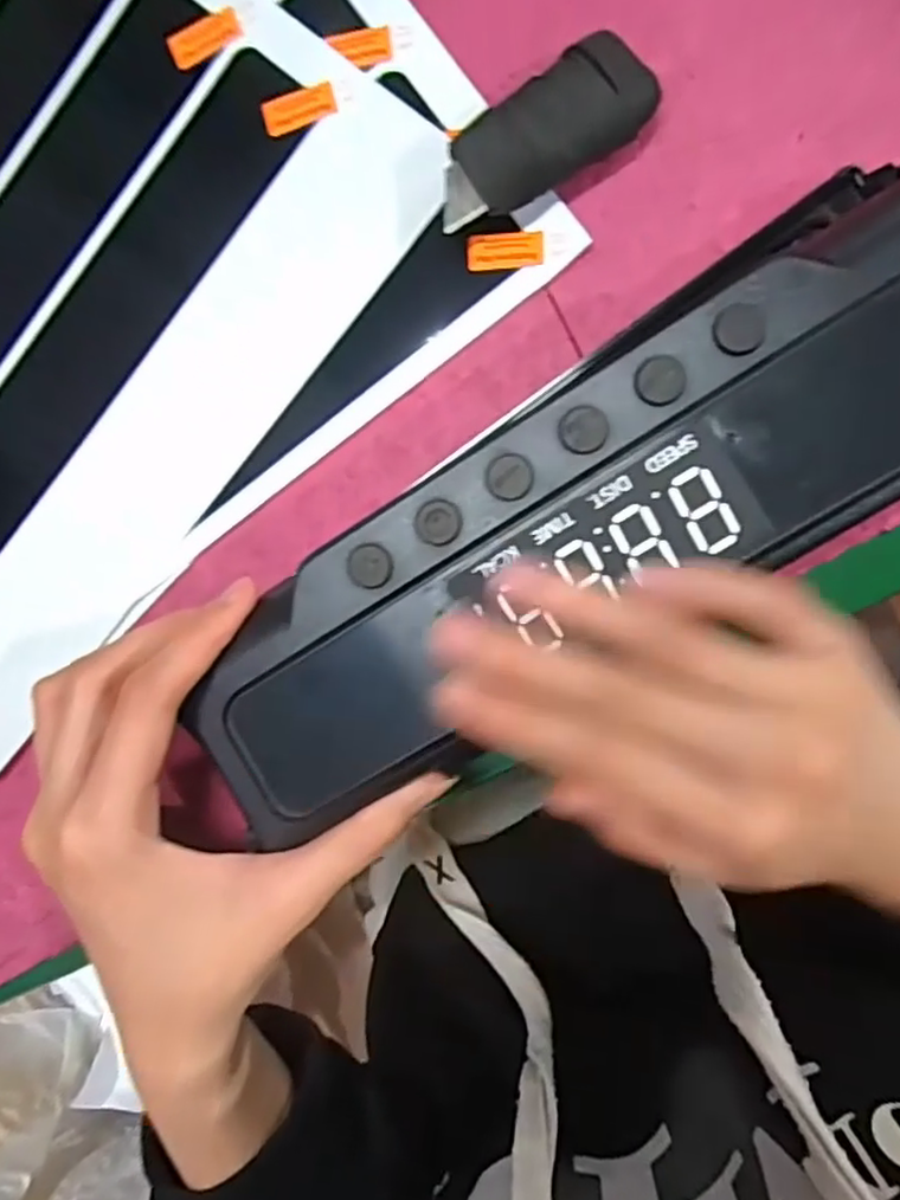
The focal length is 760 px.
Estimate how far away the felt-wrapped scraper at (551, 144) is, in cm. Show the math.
Opposite edges: (442, 225), (647, 66)
True span ≈ 7.4 cm
Span in the image = √((647 - 442)² + (225 - 66)²) = 259 px
Distance from the camera = focal length × true span / span in the image = 760 × 7.4 / 259 = 21.7 cm
